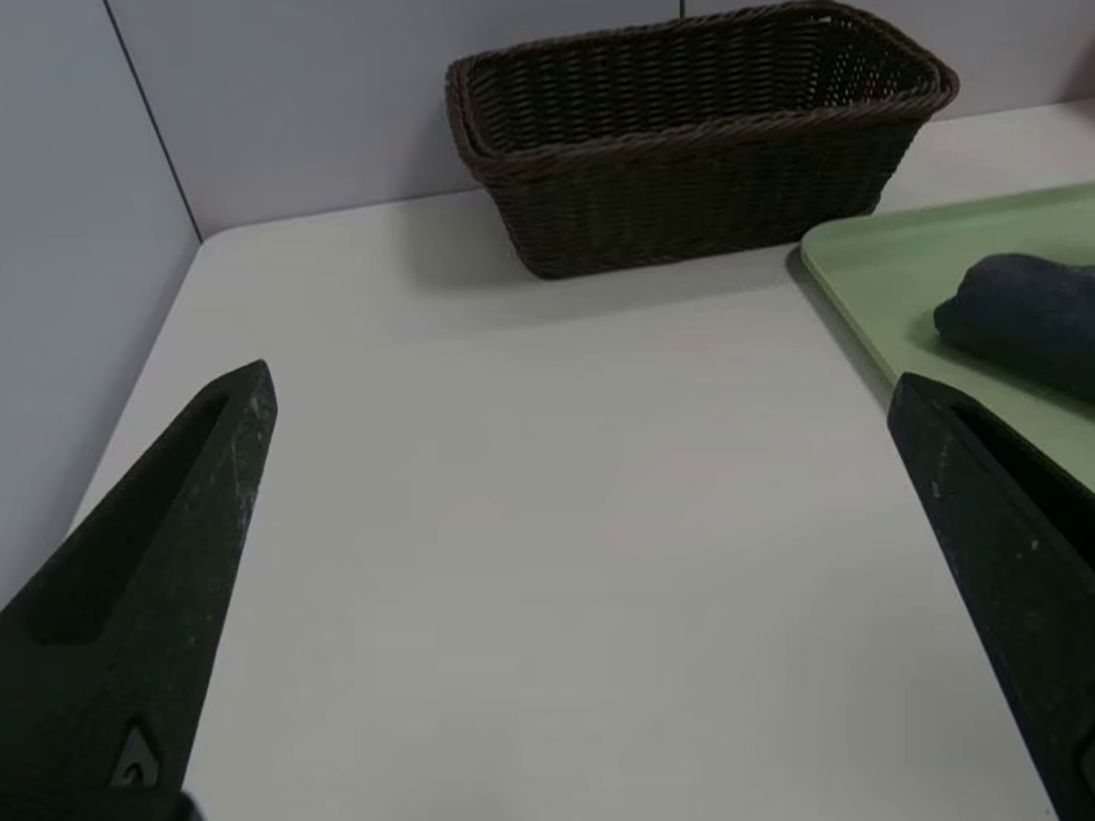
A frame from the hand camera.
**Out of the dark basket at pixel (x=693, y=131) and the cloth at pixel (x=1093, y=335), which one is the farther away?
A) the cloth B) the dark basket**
B

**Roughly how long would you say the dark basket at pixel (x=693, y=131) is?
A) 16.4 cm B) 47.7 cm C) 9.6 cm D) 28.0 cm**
D

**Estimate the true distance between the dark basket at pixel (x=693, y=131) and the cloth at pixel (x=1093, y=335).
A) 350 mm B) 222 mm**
B

